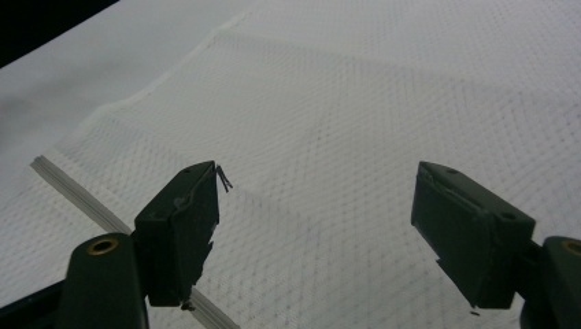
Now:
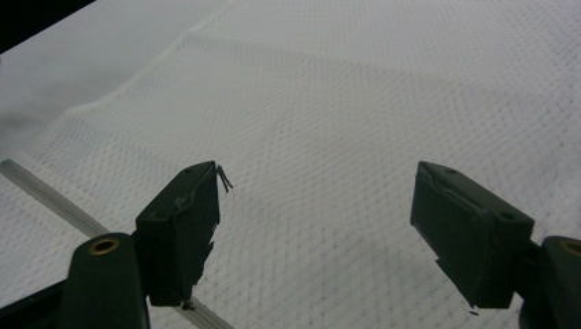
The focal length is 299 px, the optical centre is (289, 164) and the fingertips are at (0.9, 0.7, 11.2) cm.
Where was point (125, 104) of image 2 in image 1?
[155, 103]
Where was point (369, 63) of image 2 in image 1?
[414, 67]
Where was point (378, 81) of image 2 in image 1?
[424, 86]
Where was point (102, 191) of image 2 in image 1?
[131, 193]
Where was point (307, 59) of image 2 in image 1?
[346, 61]
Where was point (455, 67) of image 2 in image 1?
[511, 73]
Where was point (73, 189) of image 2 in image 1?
[103, 190]
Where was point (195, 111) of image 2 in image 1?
[227, 113]
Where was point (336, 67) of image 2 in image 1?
[377, 70]
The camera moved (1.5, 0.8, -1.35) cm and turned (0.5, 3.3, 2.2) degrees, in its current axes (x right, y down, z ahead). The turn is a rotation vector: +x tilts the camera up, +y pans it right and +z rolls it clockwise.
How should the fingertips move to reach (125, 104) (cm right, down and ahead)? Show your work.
Match in image 1: (155, 103)
Lens distortion: small
With the camera's turn undone = (155, 103) rotated by (-0.5, -3.3, -2.2) degrees = (132, 110)
Parallax in x = 132 - 125 = 7 px, too small to triangulate
Depth: about 29.8 cm
Right of the camera: about -16.5 cm
Down from the camera: about -6.0 cm
Offset = (right, down, depth) - fingertips = (-16.5, -6.0, 29.8) - (0.9, 0.7, 11.2) = (-17.4, -6.7, 18.6) cm
Between the fingers? no
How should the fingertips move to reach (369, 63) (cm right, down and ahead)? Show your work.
Match in image 1: (414, 67)
Lens distortion: small
With the camera's turn undone = (414, 67) rotated by (-0.5, -3.3, -2.2) degrees = (390, 68)
Parallax in x = 390 - 369 = 21 px
Pixels from centre = 390 - 289 = 101 px
Depth = (focal length * move right - pixels from centre * move ahead) / parallax = (299 * 1.5 - 101 * (-1.35)) / 21 = (448.5 - (-136.35)) / 21 = 584.85 / 21 = 27.9 cm
Right of the camera = (x - centre x) * depth / focal length = (369 - 289) * 27.9 / 299 = 7.5 cm
Down from the camera = (y - centre y) * depth / focal length = (63 - 164) * 27.9 / 299 = -9.4 cm
Offset = (right, down, depth) - fingertips = (7.5, -9.4, 27.9) - (0.9, 0.7, 11.2) = (6.6, -10.1, 16.7) cm
Between the fingers? no
